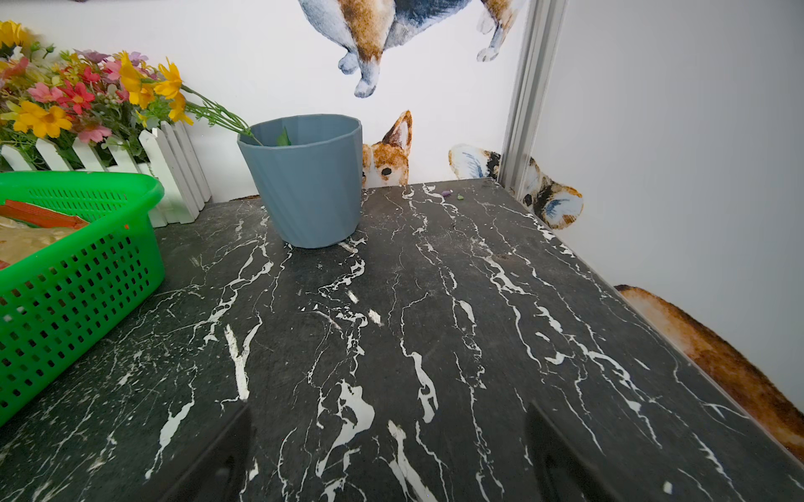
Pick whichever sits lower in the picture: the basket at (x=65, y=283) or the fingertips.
the fingertips
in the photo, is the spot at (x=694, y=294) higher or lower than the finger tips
higher
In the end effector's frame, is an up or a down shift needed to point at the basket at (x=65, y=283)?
down
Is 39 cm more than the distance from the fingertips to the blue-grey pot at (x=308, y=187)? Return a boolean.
true
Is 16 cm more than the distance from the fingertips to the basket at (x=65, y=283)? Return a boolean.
false
